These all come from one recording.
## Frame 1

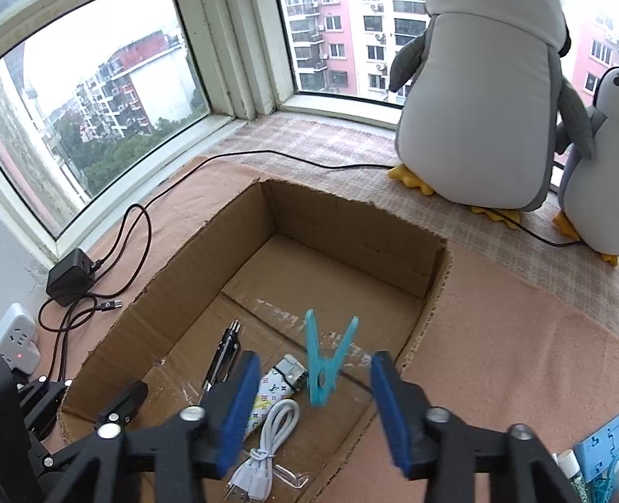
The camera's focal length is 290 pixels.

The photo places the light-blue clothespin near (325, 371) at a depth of 7 inches.
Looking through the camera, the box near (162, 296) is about 8 inches away.
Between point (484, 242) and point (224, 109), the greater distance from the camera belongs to point (224, 109).
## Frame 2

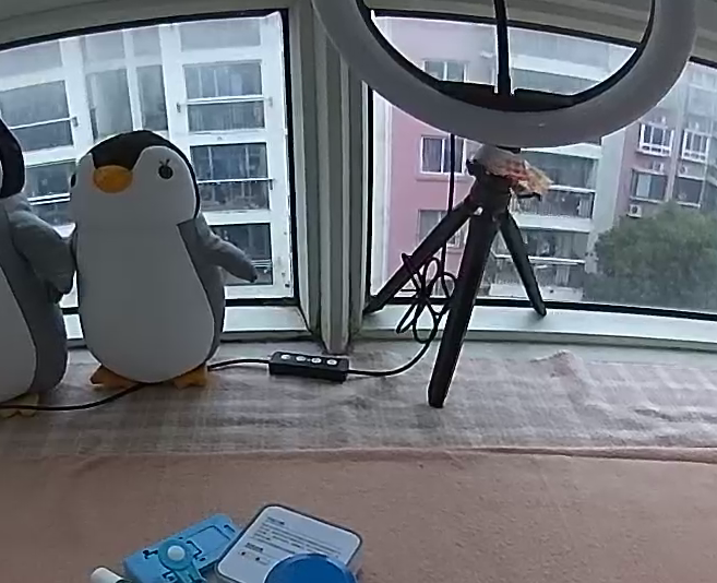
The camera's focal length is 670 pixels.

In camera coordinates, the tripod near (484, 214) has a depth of 22 inches.
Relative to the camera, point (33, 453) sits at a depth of 19 inches.
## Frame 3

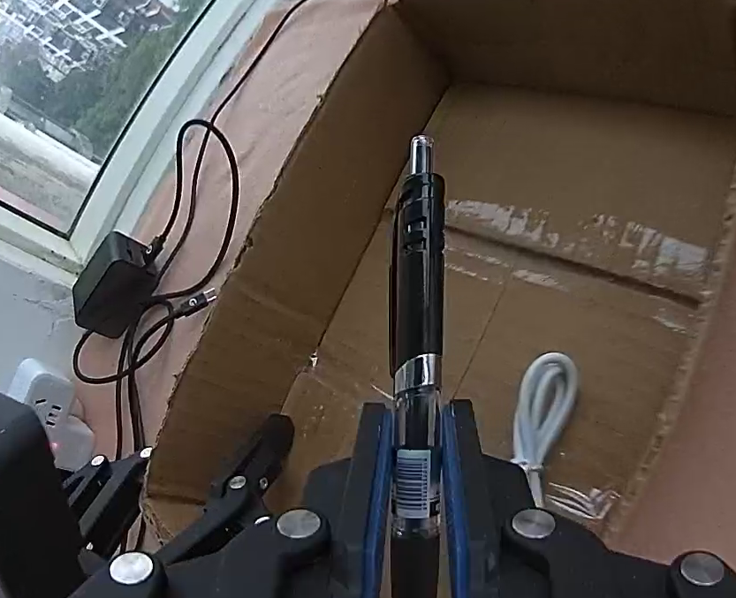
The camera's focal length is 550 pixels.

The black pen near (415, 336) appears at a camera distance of 5 inches.
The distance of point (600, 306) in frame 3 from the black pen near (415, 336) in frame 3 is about 4 inches.
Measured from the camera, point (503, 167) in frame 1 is 9 inches away.
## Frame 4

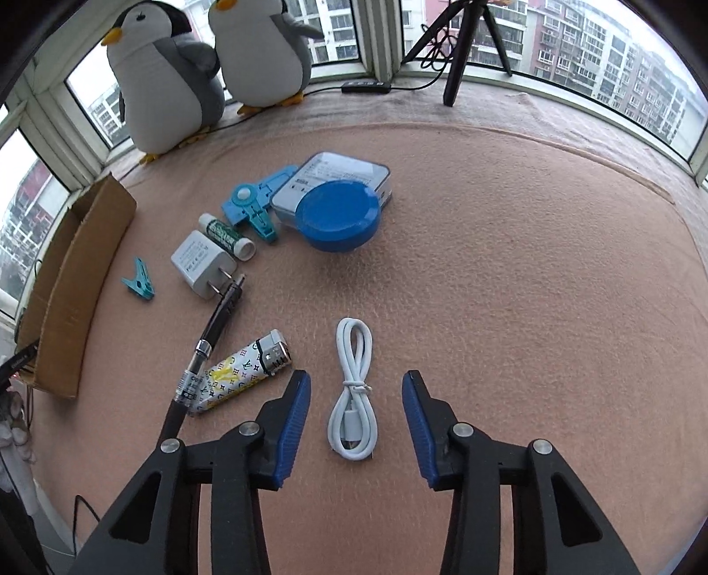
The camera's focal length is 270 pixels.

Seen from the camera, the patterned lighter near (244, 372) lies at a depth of 6 inches.
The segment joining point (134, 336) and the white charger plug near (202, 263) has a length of 4 inches.
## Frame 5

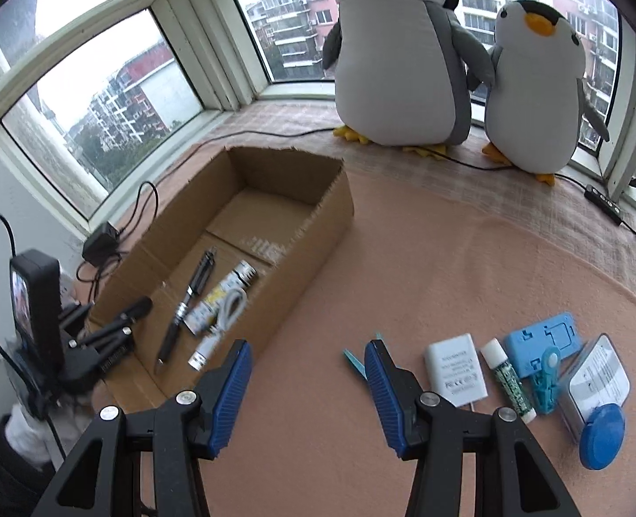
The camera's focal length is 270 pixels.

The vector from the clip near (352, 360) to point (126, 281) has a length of 10 inches.
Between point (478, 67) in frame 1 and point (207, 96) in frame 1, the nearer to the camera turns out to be point (478, 67) in frame 1.
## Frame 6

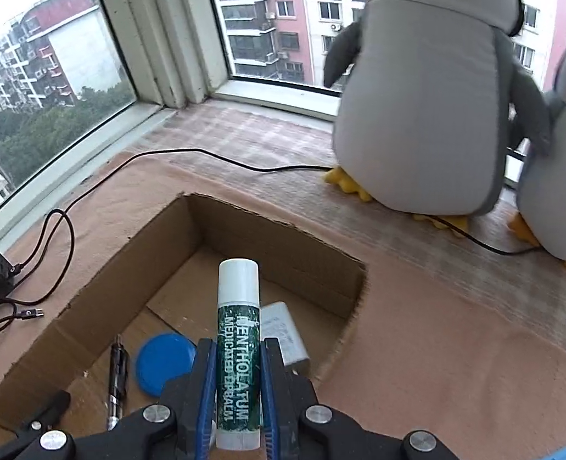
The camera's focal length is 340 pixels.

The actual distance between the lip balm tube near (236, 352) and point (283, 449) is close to 2 inches.
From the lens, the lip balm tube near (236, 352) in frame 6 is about 4 inches away.
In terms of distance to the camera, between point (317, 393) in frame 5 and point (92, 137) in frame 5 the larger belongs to point (92, 137) in frame 5.
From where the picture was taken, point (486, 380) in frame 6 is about 8 inches away.
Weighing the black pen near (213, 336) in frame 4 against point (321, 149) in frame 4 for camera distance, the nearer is the black pen near (213, 336) in frame 4.
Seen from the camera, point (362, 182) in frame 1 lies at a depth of 13 inches.
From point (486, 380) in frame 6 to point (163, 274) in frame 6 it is 11 inches.
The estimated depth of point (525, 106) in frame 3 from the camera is 9 inches.
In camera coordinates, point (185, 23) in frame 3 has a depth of 18 inches.
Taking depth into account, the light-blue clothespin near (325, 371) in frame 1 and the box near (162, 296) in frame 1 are 5 inches apart.
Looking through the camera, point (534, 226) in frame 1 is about 10 inches away.
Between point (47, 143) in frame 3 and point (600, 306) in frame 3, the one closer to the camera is point (600, 306) in frame 3.
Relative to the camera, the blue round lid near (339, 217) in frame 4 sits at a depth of 6 inches.
